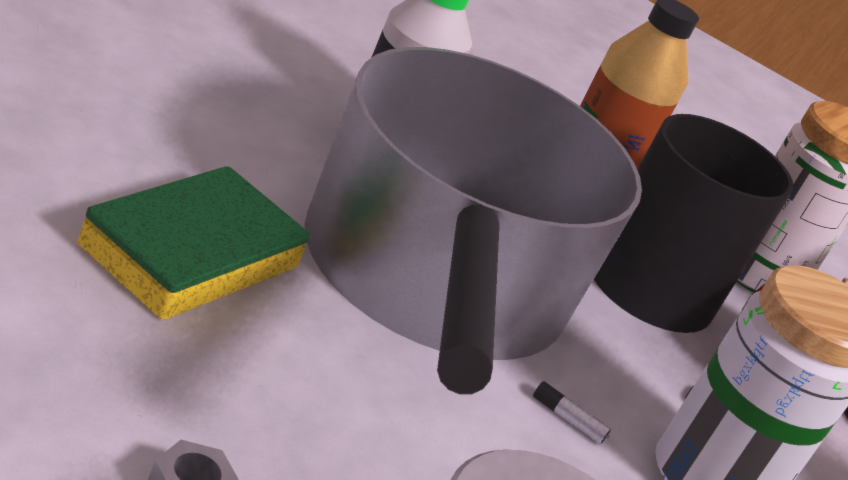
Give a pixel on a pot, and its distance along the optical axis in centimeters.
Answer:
(417, 217), 72.7 centimeters

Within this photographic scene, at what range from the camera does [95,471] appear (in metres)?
0.604

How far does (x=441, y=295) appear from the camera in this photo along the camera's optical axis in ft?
2.442

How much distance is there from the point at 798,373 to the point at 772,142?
0.523m

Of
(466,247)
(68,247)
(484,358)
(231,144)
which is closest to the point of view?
(484,358)

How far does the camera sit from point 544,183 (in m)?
0.872

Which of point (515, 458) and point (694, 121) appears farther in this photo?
point (694, 121)

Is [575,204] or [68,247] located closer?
[68,247]

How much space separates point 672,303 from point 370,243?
0.693ft

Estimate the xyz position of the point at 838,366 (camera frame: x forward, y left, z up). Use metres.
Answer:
(0.675, -0.197, -0.060)

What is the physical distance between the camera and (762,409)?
69.1 centimetres

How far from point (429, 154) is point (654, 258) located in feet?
0.501

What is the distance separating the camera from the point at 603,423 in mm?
750

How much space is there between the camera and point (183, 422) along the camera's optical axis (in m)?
0.648

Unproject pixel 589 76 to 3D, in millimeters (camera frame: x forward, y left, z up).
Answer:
(1135, -132, 131)

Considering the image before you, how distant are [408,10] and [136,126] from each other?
18.2cm

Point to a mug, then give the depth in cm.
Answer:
(693, 223), 82.9 cm

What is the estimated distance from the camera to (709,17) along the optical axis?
3620 mm

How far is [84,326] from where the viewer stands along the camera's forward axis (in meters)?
0.675
